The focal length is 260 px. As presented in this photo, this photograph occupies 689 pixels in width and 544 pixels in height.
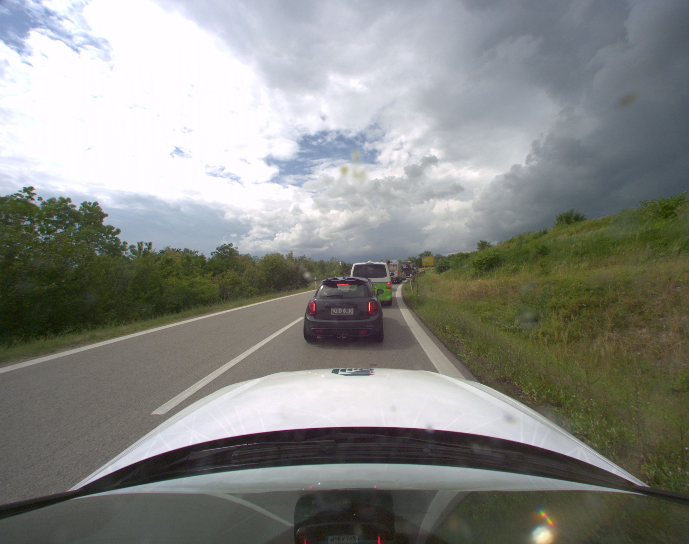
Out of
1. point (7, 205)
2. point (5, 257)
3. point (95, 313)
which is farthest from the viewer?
point (7, 205)

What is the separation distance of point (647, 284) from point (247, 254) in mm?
81958

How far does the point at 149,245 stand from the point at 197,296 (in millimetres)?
8242

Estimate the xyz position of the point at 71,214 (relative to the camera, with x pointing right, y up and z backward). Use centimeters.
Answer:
(-1748, 349, -1620)

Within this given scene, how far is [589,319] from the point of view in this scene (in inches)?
258

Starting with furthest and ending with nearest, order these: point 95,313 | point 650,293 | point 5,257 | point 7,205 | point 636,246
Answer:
point 7,205 → point 636,246 → point 95,313 → point 5,257 → point 650,293

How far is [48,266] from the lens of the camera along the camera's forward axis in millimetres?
9501

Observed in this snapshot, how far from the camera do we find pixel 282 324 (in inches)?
301

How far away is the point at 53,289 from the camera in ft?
29.4

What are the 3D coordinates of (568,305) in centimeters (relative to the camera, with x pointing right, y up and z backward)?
(630, -99, -743)

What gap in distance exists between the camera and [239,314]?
31.5ft

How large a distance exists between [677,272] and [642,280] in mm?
605

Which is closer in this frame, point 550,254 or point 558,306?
point 558,306

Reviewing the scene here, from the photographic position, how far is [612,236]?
588 inches

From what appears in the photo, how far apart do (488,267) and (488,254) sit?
1242 millimetres

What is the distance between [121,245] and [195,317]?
1415 cm

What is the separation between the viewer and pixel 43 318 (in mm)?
9202

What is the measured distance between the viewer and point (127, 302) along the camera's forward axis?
1418cm

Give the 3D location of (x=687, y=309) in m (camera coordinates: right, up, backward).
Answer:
(6.66, -0.75, -5.08)

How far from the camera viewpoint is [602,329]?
19.8ft

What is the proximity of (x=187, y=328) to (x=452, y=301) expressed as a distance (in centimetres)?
1169

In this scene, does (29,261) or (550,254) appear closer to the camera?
(29,261)

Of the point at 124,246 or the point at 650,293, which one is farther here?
the point at 124,246
